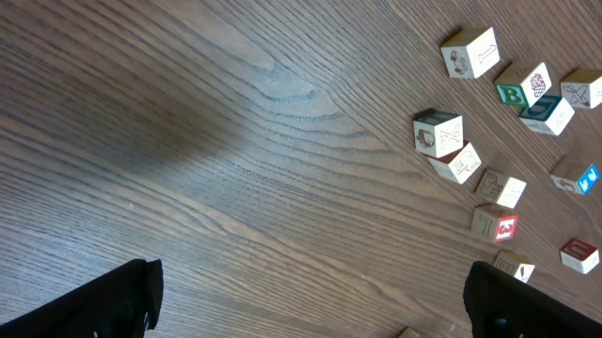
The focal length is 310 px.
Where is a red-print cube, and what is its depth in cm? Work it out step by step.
Position in the image: (579, 256)
Endpoints: (573, 268), (585, 243)
Apparent size = √((585 - 573)² + (268 - 243)²) = 28 px
True size ≈ 4.0 cm
Depth = focal length × true size / apparent size = 310 × 4.0 / 28 = 44.3 cm
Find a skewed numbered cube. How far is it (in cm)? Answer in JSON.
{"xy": [468, 51], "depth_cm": 24.4}
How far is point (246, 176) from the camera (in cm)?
24.5
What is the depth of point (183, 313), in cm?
26.3
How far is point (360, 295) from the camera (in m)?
0.331
